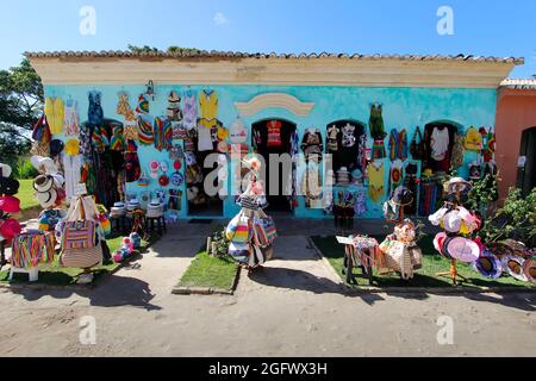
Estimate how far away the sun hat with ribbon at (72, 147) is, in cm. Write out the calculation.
Edge pixels: (72, 138), (72, 156)
Physical size ≈ 32.8 cm
Size in pixels = 156 - 138 = 18 px
Focal length ≈ 330 px
Depth = focal length * physical size / size in pixels = 330 * 32.8 / 18 = 601.3 cm
